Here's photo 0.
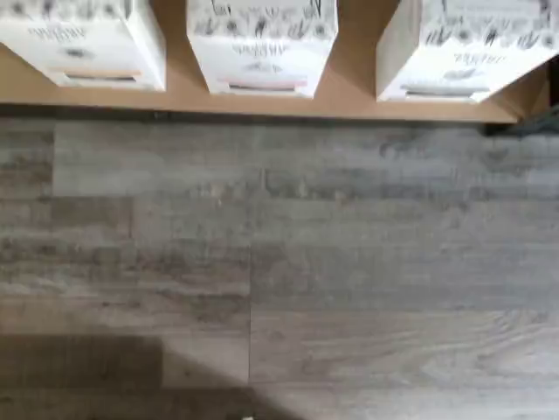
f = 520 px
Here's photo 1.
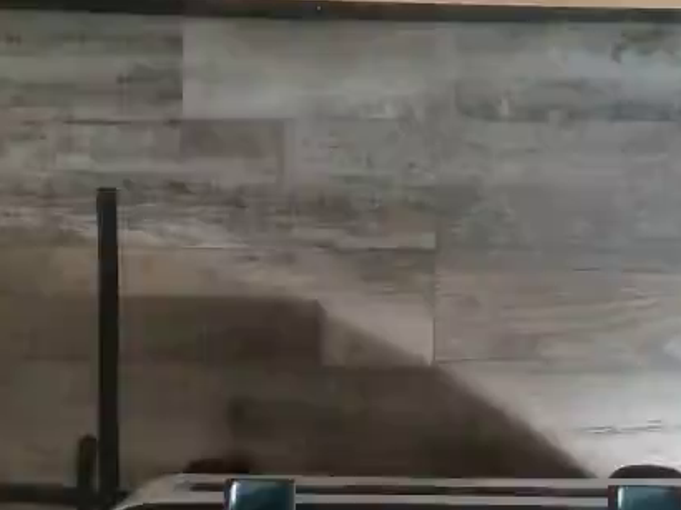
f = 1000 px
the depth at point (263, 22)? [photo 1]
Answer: about 38.4 inches
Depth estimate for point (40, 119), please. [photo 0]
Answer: about 26.1 inches
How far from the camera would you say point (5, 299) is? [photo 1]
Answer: about 38.5 inches
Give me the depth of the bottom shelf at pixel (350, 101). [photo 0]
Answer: about 24.2 inches
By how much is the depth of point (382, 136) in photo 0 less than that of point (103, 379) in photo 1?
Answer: 11.2 inches
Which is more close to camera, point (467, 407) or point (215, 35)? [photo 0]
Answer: point (215, 35)
